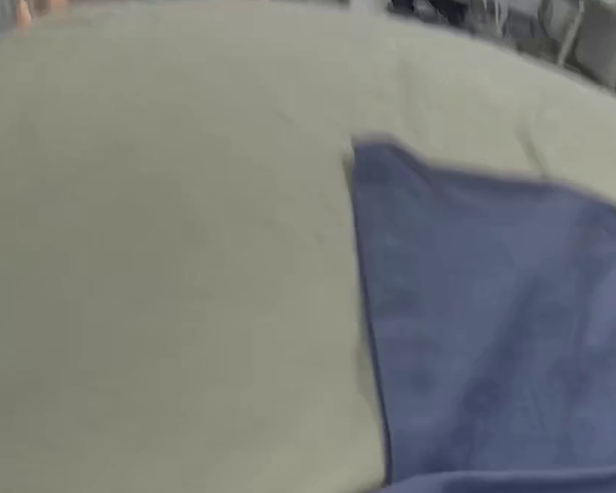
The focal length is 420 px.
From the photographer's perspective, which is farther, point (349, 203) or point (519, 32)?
point (519, 32)

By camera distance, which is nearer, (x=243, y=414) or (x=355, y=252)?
(x=243, y=414)

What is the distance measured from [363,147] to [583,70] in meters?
4.042

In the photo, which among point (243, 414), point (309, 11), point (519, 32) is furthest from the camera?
point (519, 32)

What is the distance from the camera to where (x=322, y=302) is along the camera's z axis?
0.213 m

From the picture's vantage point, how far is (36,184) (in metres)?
0.271

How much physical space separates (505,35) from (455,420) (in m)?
4.384

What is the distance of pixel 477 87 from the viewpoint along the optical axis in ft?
1.737

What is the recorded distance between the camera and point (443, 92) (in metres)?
0.480

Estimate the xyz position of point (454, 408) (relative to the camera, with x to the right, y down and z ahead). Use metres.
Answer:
(0.064, 0.069, 0.166)

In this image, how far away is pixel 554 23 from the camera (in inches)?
154.26

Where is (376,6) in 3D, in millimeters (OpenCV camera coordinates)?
(591, -2233, 3487)

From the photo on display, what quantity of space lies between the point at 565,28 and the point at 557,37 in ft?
0.679

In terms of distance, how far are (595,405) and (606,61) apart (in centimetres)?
404.8

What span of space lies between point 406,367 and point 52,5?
4.880m

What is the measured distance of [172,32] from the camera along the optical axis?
1.891ft

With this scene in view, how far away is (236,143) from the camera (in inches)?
12.73

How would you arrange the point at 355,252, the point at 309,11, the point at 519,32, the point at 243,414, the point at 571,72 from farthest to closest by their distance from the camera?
the point at 519,32 → the point at 571,72 → the point at 309,11 → the point at 355,252 → the point at 243,414

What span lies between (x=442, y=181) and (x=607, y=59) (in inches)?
154.87

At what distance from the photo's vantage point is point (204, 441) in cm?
15.2

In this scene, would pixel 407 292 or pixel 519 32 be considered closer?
pixel 407 292

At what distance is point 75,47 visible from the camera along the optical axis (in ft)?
1.757

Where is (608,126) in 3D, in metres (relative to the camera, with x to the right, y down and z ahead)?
(0.484, -0.220, 0.567)
